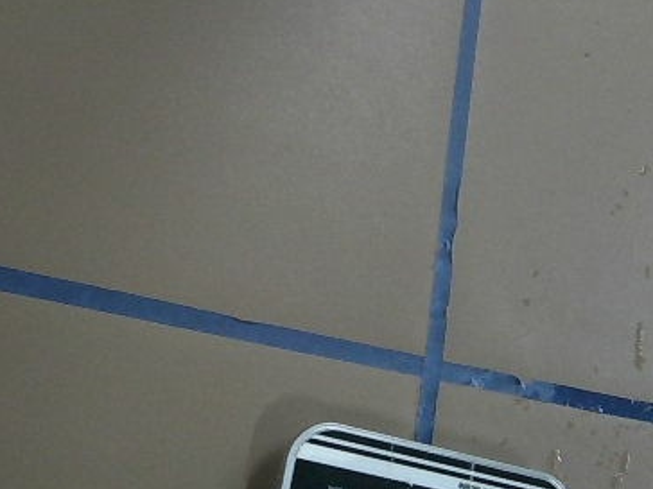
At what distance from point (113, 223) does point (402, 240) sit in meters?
0.138

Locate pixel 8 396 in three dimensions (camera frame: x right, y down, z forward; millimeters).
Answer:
(-126, 60, 322)

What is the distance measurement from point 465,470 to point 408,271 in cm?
9.7

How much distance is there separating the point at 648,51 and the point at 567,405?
0.209 meters

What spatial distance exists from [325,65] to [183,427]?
0.599 feet

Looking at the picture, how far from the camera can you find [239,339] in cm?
36.4

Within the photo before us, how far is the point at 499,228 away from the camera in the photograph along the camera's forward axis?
43.0 centimetres

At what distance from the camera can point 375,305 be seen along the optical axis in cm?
39.4

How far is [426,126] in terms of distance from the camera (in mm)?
422

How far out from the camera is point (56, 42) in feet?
1.165

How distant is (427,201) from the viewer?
0.415 m

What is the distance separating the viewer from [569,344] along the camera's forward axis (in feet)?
1.427

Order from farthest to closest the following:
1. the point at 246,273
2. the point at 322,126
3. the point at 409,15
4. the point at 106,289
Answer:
the point at 409,15 → the point at 322,126 → the point at 246,273 → the point at 106,289

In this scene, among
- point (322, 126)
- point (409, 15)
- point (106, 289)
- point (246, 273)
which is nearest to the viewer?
point (106, 289)

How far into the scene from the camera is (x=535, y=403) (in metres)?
0.421

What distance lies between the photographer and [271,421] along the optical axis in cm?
36.4

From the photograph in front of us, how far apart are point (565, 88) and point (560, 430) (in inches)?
7.15

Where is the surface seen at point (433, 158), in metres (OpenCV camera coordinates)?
(0.053, -0.042, 0.421)

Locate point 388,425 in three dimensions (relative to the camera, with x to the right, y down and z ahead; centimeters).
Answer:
(2.9, 8.5, 38.7)

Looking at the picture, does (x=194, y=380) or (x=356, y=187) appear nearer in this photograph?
(x=194, y=380)

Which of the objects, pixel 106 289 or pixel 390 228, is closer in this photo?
pixel 106 289

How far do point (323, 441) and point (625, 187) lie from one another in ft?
0.754

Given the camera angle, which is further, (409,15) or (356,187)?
(409,15)
